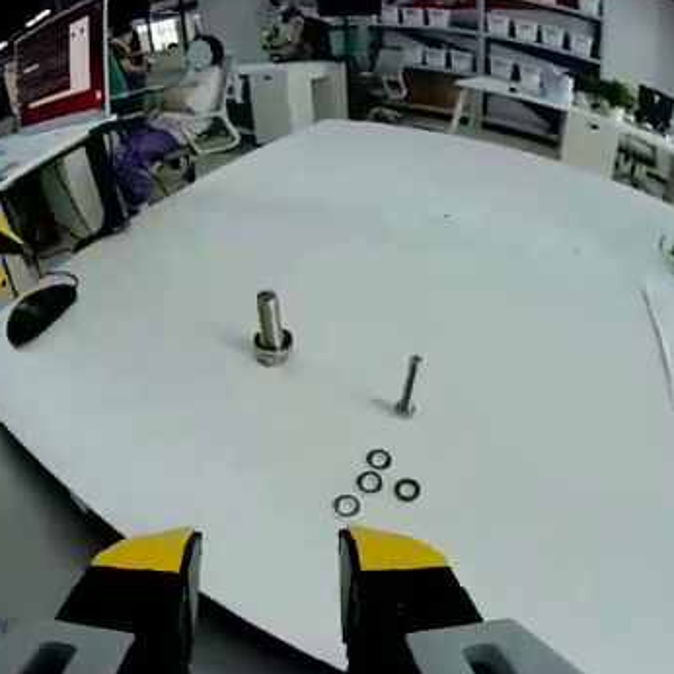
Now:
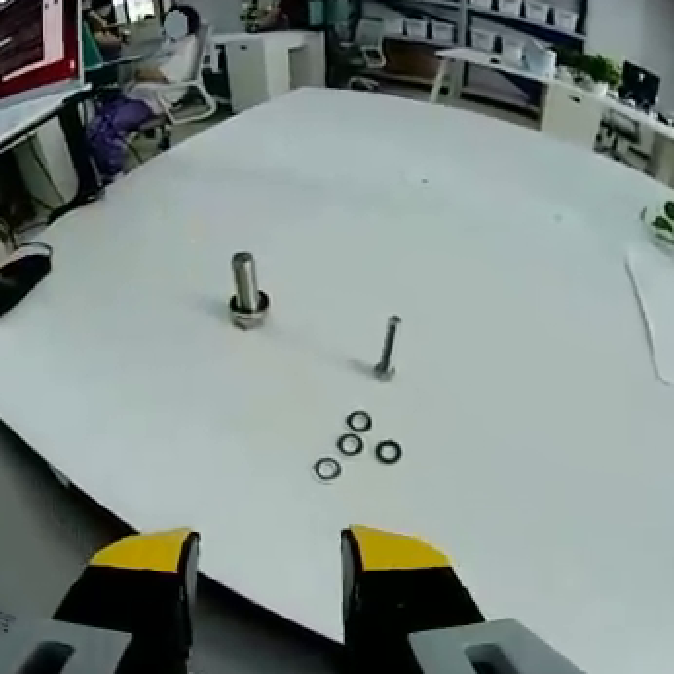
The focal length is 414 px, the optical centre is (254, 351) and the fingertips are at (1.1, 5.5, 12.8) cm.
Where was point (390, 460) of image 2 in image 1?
[408, 498]
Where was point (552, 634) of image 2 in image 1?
[553, 639]
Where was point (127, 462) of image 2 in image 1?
[147, 493]
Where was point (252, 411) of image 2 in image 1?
[273, 447]
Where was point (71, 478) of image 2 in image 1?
[90, 505]
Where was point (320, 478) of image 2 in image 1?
[339, 515]
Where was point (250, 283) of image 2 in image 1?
[274, 321]
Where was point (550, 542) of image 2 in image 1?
[563, 573]
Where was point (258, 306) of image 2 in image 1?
[281, 344]
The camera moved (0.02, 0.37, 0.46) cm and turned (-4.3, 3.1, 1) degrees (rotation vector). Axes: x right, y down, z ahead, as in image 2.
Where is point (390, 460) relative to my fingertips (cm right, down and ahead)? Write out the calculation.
In image 1: (408, 498)
Lens distortion: too large to triangulate
Estimated depth ≈ 26.8 cm
Right of the camera ≈ 9.4 cm
Down from the camera ≈ 7.6 cm
Offset = (right, down, depth) − fingertips = (9.4, 7.6, 26.8) − (1.1, 5.5, 12.8) = (8.3, 2.1, 14.0) cm
Between the fingers? no
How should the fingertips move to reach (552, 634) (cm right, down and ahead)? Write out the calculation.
In image 1: (553, 639)
Lens distortion: too large to triangulate
Estimated depth ≈ 16.2 cm
Right of the camera ≈ 18.9 cm
Down from the camera ≈ 18.0 cm
Offset = (right, down, depth) − fingertips = (18.9, 18.0, 16.2) − (1.1, 5.5, 12.8) = (17.8, 12.5, 3.4) cm
Between the fingers? no
